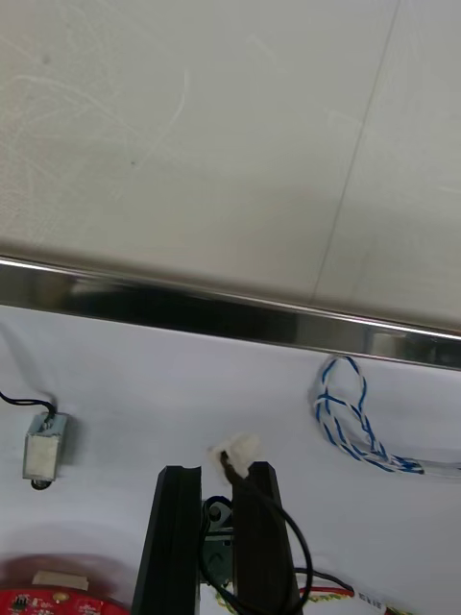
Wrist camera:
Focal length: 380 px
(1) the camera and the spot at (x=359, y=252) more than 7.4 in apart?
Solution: no
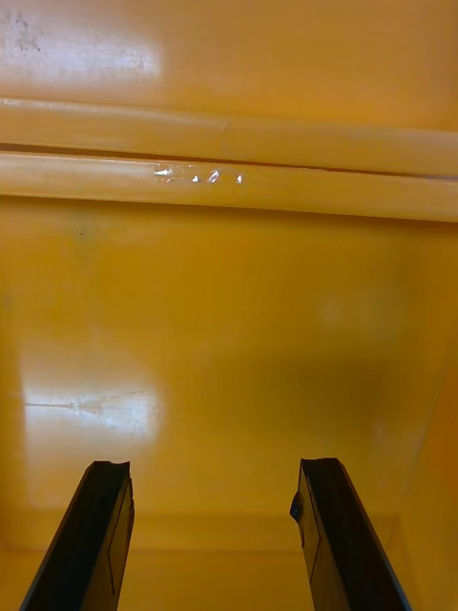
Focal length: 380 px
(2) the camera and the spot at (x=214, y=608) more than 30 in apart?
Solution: no
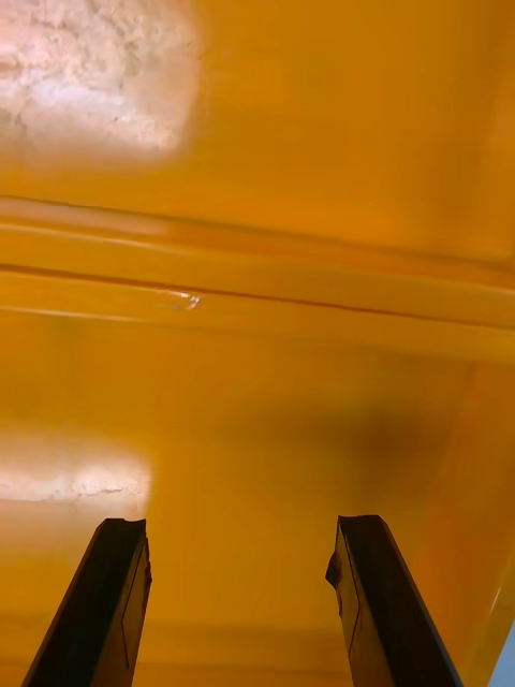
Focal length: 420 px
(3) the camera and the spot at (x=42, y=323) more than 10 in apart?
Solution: no
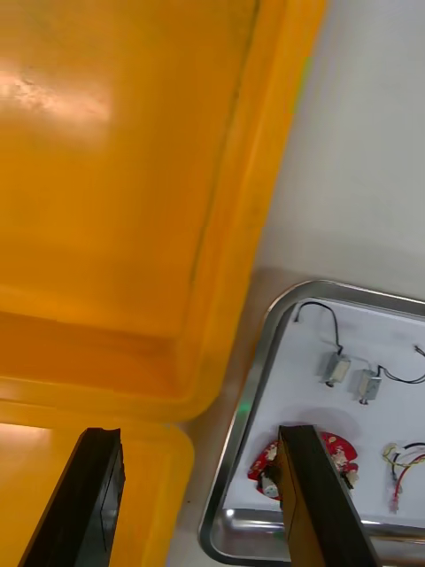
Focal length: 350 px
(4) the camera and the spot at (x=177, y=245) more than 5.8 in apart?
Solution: yes
